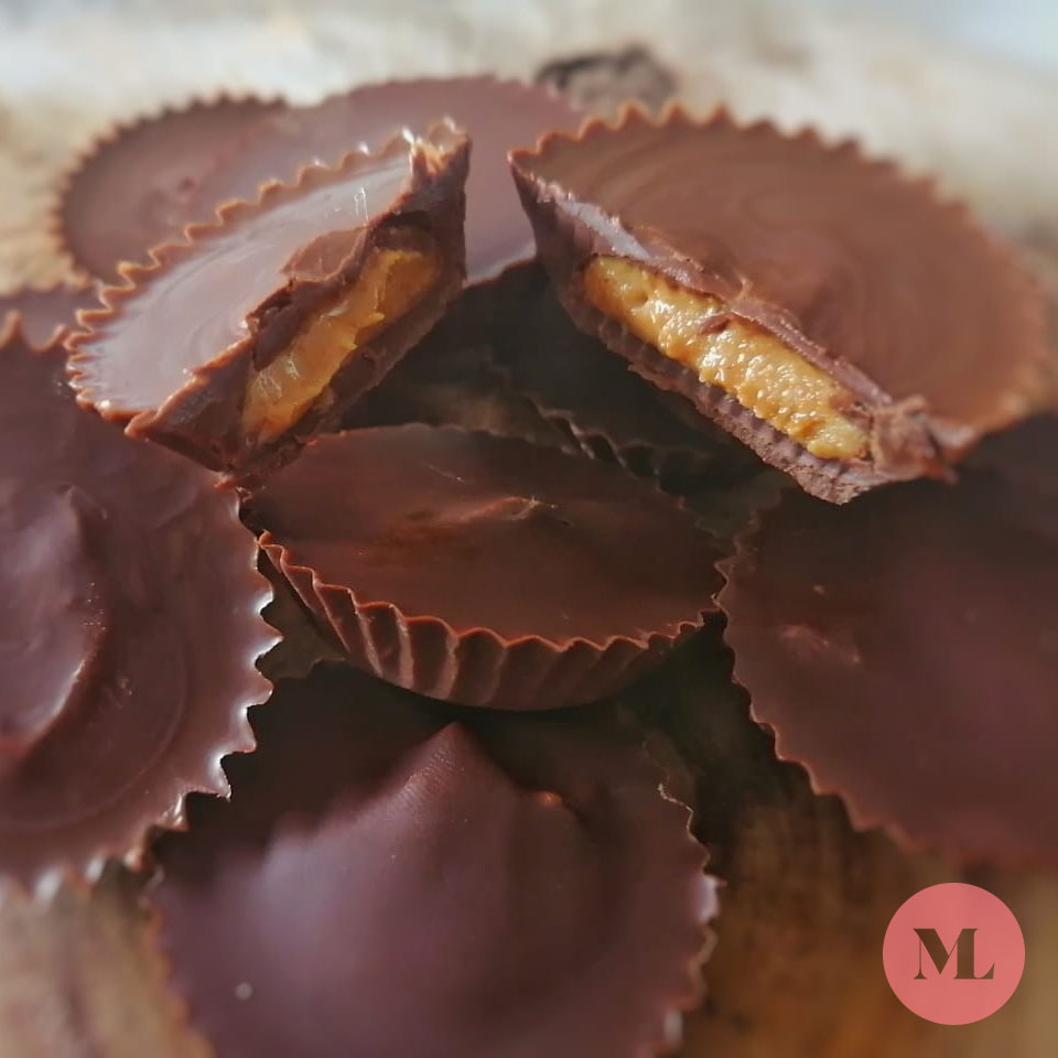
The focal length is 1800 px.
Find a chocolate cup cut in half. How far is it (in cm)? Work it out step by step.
Location: (789, 294)
Opposite edges: (511, 162), (1032, 405)
Size in pixels = sqrt((1032 - 511)^2 + (405 - 162)^2) = 575 px
True size: about 5.1 cm
Depth = focal length * true size / size in pixels = 1800 * 5.1 / 575 = 16.0 cm
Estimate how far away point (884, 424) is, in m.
0.148
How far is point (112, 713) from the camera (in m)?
0.146
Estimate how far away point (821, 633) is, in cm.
15.4
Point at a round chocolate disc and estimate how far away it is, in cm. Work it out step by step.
Location: (485, 561)
Opposite edges: (247, 511), (713, 607)
Size in pixels = sqrt((713 - 247)^2 + (607 - 511)^2) = 476 px
True size: about 4.0 cm
Depth = focal length * true size / size in pixels = 1800 * 4.0 / 476 = 15.1 cm
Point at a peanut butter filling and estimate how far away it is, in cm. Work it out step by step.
Location: (730, 356)
Opposite edges: (589, 263), (866, 446)
Size in pixels = sqrt((866 - 589)^2 + (446 - 263)^2) = 332 px
True size: about 2.9 cm
Depth = focal length * true size / size in pixels = 1800 * 2.9 / 332 = 15.7 cm
